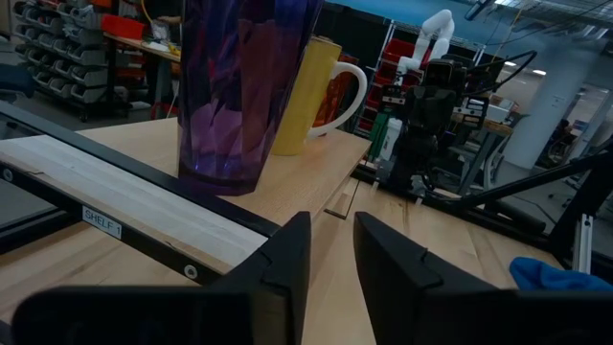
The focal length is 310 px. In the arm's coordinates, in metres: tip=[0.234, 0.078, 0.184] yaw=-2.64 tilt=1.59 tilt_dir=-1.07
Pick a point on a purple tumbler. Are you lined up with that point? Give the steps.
Purple tumbler: at (239, 86)
Where the gripper would land if it went straight down: (297, 341)
Error right in the image ≈ -0.063 m
Error up in the image ≈ 0.103 m
Image right, in the arm's axes = (cos(yaw), sin(yaw)) = (cos(-2.64), sin(-2.64)) = (-0.877, -0.481)
Image up, in the arm's axes = (-sin(yaw), cos(yaw)) = (0.481, -0.877)
Move = error right · image right + error up · image up = -0.063 · (-0.877, -0.481) + 0.103 · (0.481, -0.877) = (0.105, -0.060) m
New position = tip + move = (0.234, 0.078) + (0.105, -0.060) = (0.339, 0.018) m
Length of the move = √(0.105² + (-0.060)²) = 0.121 m
Lined up (within 0.02 m)? 0.121 ≥ 0.02, so no
